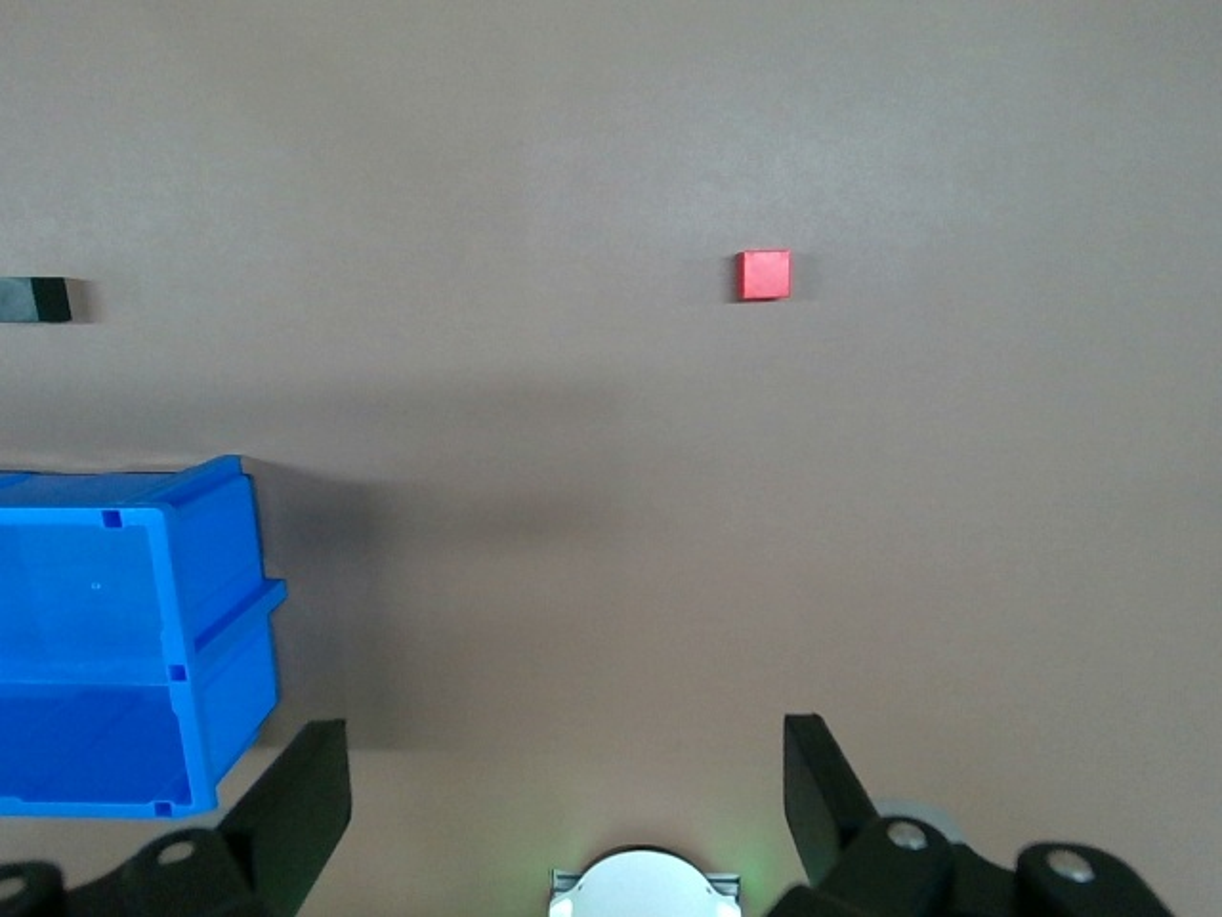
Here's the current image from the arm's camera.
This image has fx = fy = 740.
**Question:** depth from camera for the red cube @ [760, 268]
(A) 79cm (B) 55cm (C) 38cm
**Answer:** B

**Question:** the red cube @ [760, 268] broader than 4.8cm
(A) Yes (B) No
**Answer:** B

**Question:** depth from camera for the blue bin @ [138, 600]
(A) 68cm (B) 105cm
**Answer:** A

